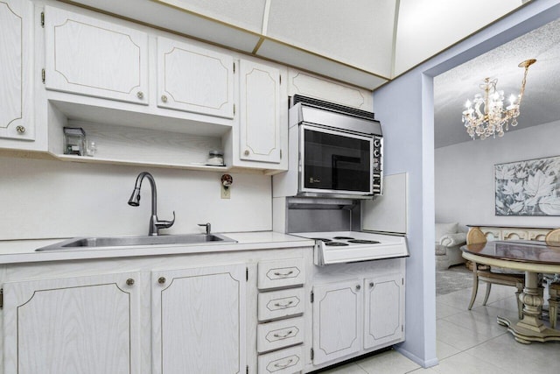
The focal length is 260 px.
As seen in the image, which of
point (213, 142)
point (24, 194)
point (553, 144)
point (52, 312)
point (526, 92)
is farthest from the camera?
point (553, 144)

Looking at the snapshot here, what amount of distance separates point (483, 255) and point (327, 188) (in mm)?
1468

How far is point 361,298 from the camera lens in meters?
1.79

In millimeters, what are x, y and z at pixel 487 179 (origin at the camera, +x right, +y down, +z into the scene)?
(4016, -135, 5035)

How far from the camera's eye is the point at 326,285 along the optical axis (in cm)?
168

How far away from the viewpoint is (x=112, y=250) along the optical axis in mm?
1202

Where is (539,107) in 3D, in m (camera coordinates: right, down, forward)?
(3.70, -1.14, 3.71)

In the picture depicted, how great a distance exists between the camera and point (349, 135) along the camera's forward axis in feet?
6.60

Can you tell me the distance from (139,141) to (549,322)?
405 centimetres

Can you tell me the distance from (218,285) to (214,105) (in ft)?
3.64

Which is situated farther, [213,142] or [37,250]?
[213,142]

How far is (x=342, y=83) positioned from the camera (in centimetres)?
223

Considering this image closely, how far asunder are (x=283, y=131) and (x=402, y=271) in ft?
4.55

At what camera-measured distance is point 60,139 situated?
5.07ft

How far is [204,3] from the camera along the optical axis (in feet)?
4.91

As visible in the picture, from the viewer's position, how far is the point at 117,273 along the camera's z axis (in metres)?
1.21

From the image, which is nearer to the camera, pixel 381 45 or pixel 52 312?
pixel 52 312

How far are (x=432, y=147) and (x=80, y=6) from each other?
93.9 inches

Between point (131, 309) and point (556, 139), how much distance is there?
6083 millimetres

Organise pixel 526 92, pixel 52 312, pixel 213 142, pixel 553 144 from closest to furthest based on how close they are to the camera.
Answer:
pixel 52 312
pixel 213 142
pixel 526 92
pixel 553 144

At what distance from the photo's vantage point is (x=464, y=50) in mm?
1661

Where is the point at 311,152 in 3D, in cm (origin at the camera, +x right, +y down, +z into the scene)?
(22, -24, 186)
